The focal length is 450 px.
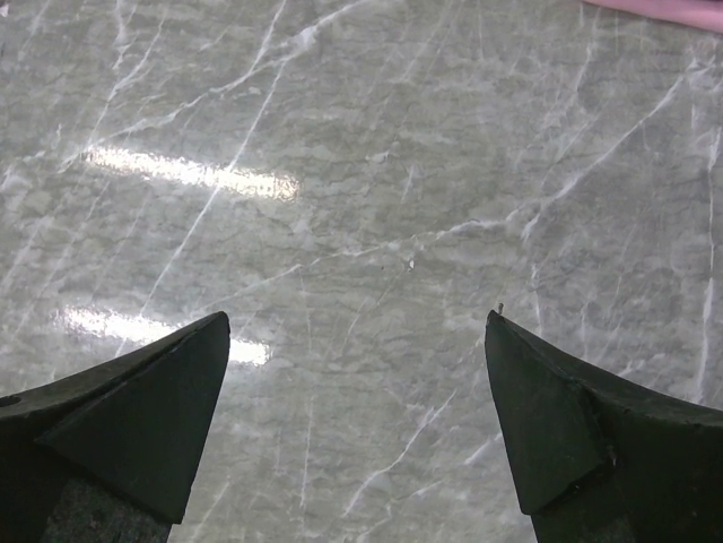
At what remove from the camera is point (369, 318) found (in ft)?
1.103

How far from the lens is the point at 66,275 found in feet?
1.126

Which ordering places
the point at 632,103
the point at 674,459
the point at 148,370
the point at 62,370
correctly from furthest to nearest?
the point at 62,370
the point at 632,103
the point at 148,370
the point at 674,459

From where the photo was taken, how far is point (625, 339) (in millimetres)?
330

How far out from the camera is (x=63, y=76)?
13.22 inches

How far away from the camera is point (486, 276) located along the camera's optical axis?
0.332 meters

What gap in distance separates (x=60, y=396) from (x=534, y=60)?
348mm

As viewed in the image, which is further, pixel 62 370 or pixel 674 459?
pixel 62 370

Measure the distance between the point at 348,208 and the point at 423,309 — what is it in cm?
9.4

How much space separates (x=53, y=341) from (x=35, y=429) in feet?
1.137

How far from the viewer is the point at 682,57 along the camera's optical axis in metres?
0.319

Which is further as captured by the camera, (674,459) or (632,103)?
(632,103)

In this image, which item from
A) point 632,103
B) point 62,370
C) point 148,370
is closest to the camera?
point 148,370

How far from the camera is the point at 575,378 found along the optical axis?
9.0 cm

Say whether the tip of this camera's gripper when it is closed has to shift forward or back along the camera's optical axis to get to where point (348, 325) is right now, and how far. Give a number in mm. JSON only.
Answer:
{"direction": "forward", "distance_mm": 188}

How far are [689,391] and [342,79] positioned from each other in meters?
0.349

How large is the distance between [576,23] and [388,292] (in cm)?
24.0

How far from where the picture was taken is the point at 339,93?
329 mm

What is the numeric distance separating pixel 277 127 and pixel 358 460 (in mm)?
261

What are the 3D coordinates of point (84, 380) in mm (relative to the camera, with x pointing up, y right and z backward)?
(-23, -58, -89)

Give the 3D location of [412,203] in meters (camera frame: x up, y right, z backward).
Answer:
(0.049, 0.032, -0.331)

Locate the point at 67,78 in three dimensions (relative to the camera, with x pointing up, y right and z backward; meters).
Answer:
(0.146, -0.232, -0.336)

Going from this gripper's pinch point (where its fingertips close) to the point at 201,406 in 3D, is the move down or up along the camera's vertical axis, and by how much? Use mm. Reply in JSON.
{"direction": "down", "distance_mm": 21}

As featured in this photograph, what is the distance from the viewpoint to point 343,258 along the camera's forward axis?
0.335m

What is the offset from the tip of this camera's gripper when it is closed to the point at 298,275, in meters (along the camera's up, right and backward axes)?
(0.014, -0.049, -0.187)

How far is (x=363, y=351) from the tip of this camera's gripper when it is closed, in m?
0.193
